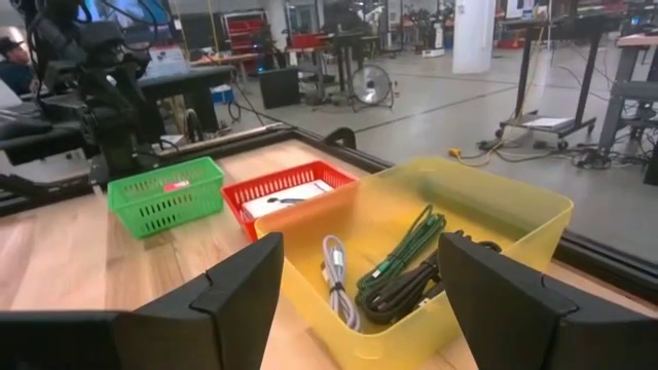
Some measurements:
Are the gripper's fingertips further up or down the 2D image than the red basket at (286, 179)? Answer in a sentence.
The gripper's fingertips are further down in the 2D image.

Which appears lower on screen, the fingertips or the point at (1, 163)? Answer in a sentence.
In the image, the fingertips appear lower than the point at (1, 163).

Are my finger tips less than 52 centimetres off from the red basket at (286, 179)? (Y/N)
Y

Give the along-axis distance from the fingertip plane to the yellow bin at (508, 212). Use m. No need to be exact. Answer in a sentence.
Counting only the direction the gripper points, the yellow bin at (508, 212) is ahead of the jaw tips by 0.24 metres.

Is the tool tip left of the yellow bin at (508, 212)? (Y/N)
Y

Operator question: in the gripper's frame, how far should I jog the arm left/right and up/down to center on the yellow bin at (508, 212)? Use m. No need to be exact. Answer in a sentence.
The sideways and vertical offset from the gripper's axis to the yellow bin at (508, 212) is 0.18 metres right and 0.10 metres down.

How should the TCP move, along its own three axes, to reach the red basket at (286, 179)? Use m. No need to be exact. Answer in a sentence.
The TCP reaches the red basket at (286, 179) after a tool-frame translation of 0.08 metres left, 0.10 metres down and 0.36 metres forward.

